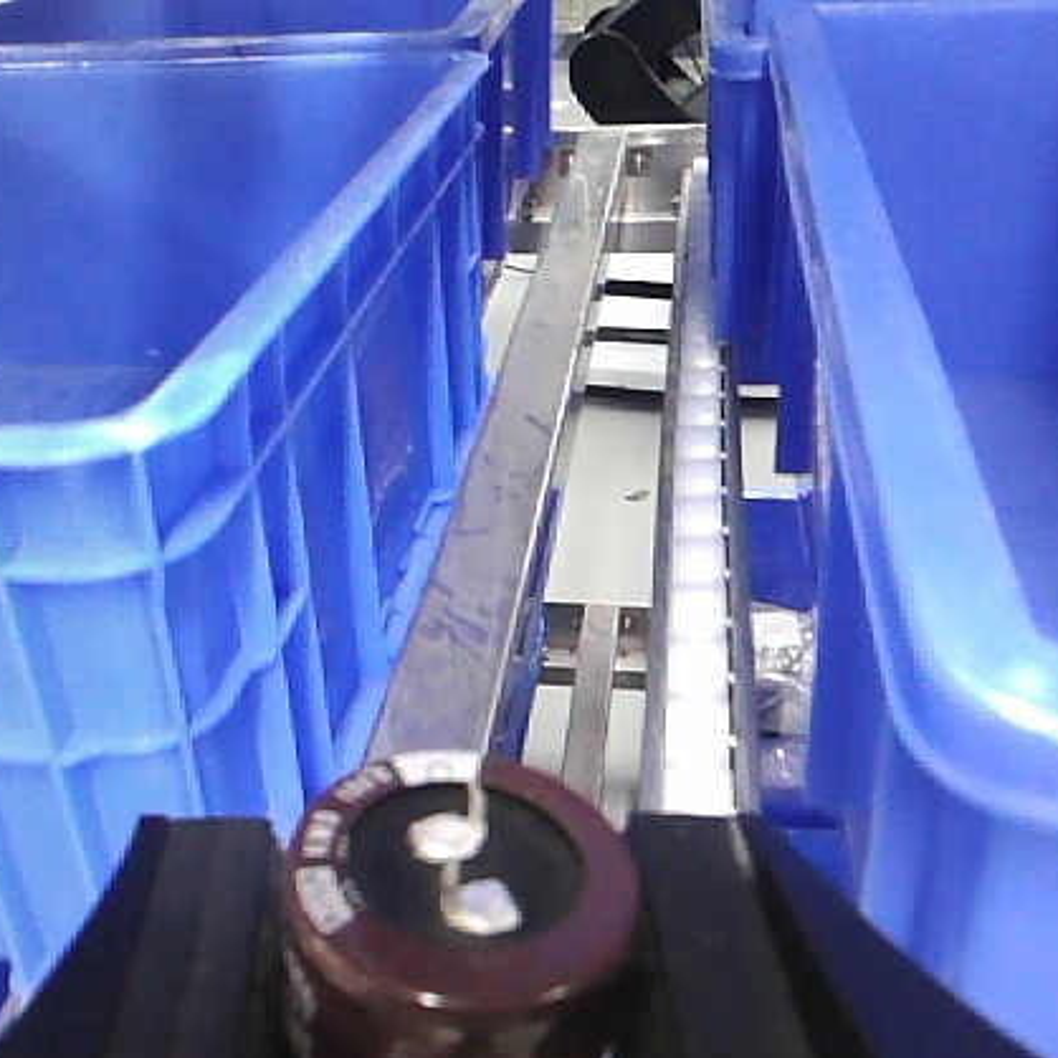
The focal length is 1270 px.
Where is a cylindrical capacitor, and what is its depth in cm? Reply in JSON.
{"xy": [461, 899], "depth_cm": 9.4}
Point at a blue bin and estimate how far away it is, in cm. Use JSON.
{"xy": [62, 385], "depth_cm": 65.8}
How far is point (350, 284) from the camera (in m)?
0.36
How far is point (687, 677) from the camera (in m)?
0.46
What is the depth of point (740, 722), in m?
0.44
